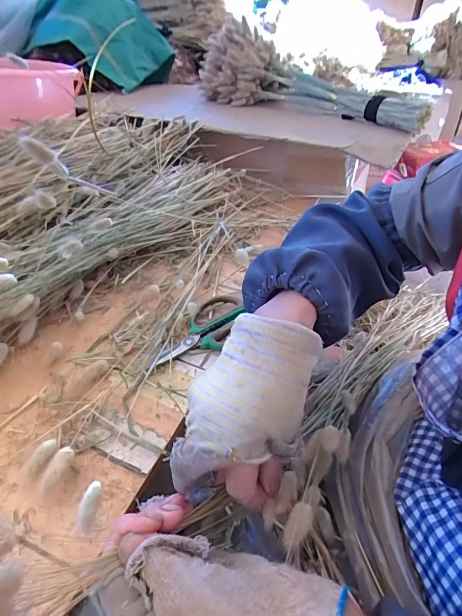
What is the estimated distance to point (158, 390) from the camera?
0.375 m

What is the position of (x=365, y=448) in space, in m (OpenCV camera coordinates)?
(0.120, 0.126, 0.343)

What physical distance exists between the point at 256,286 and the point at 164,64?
127.3 centimetres

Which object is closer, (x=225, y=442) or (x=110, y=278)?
(x=225, y=442)

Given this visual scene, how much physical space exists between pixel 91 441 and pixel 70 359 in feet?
0.349

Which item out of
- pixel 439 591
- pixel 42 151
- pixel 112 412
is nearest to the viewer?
pixel 439 591

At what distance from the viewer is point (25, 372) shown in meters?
0.382

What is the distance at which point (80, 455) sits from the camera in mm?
320

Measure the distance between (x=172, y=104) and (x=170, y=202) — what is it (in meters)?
0.565

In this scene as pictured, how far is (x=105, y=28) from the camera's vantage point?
3.520 ft

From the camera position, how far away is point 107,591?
0.679 feet

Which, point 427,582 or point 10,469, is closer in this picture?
point 427,582

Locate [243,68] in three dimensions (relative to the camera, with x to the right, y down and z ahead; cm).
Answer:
(3.4, -62.9, 100.6)

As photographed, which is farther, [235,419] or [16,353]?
[16,353]

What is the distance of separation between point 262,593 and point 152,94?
1330mm

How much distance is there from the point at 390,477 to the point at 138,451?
211 mm

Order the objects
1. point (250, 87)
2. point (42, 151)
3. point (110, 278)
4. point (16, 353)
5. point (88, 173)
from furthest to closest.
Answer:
point (250, 87) → point (88, 173) → point (110, 278) → point (16, 353) → point (42, 151)

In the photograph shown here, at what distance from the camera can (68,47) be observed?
1.085 metres

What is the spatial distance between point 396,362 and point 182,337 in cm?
26.3

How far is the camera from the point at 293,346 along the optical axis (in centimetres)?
26.9

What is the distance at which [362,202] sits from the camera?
1.253ft

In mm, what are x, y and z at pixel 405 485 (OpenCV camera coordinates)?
(134, 136, 293)

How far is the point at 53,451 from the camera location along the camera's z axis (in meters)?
0.304
